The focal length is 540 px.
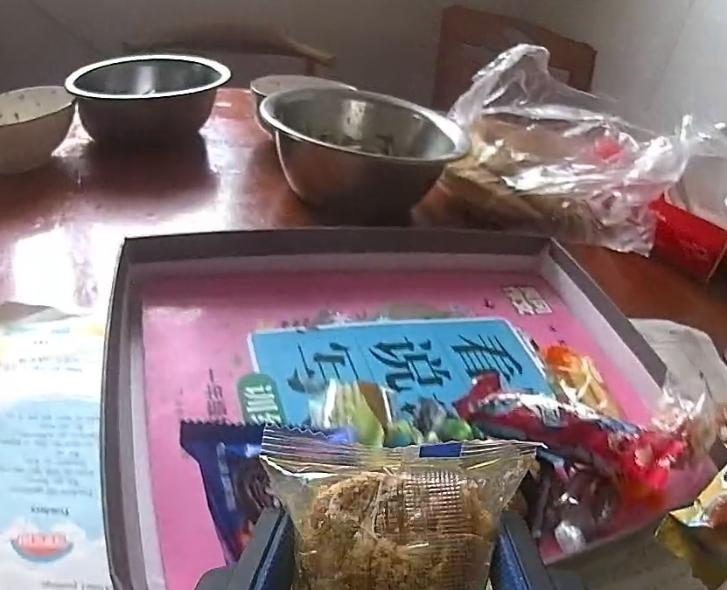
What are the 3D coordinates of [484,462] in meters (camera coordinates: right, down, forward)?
(0.028, 0.038, 0.118)

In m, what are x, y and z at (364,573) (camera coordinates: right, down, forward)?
(0.000, 0.055, 0.097)

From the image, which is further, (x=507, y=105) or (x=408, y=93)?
(x=408, y=93)

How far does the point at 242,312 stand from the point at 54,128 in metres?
0.287

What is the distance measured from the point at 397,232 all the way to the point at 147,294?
0.529ft

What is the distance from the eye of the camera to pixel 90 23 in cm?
104.9

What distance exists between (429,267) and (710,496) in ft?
0.817

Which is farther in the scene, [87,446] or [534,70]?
[534,70]

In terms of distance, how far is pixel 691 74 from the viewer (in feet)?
3.046

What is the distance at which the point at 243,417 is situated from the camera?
24.3cm

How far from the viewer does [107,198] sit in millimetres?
401

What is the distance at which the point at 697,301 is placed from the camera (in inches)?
18.49

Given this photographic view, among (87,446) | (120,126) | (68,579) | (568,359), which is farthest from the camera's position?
(120,126)

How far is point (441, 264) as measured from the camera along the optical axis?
1.226 feet

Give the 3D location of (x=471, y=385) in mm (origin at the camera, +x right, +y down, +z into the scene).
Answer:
(59, 50, 291)

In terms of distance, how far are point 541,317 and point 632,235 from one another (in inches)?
7.69

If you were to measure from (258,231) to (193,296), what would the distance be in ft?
0.179

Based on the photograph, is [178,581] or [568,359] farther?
[568,359]

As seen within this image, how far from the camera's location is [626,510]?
0.211 m

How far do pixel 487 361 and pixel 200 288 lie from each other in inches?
6.83

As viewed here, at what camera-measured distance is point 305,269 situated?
0.339 metres

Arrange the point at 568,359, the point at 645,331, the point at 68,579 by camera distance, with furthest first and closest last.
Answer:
the point at 645,331 → the point at 568,359 → the point at 68,579

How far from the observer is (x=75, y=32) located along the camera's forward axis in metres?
1.048
